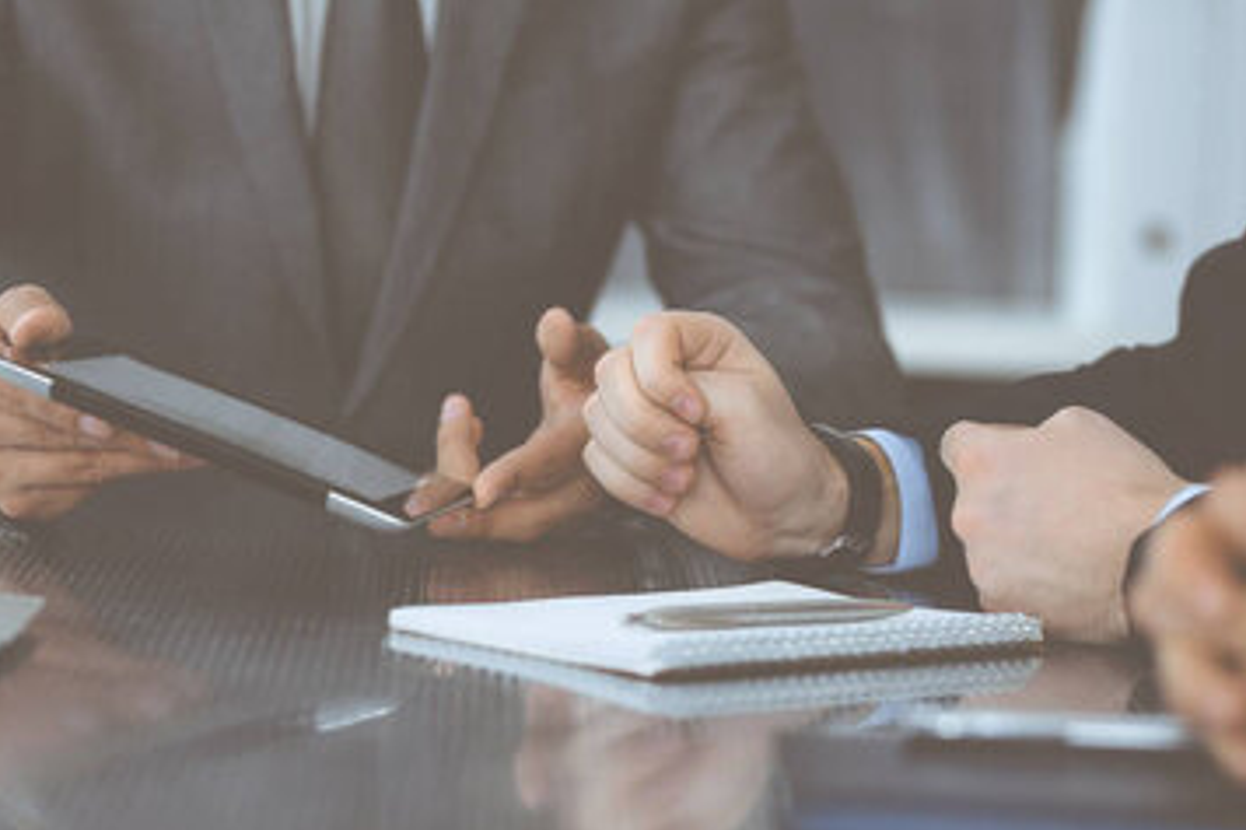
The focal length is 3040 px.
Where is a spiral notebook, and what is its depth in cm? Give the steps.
Position in the image: (719, 646)
Edge pixels: (390, 625), (1041, 639)
Span in the image = √((1041 − 390)² + (639 − 625)²) = 651 px
Real span ≈ 27.2 cm
Distance from the camera = focal length × real span / span in the image = 3040 × 27.2 / 651 = 127.0 cm
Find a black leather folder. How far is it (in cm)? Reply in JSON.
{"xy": [1104, 828], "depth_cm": 97.1}
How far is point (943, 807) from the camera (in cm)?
97.2
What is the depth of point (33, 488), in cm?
159.4
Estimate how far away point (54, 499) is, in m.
1.604
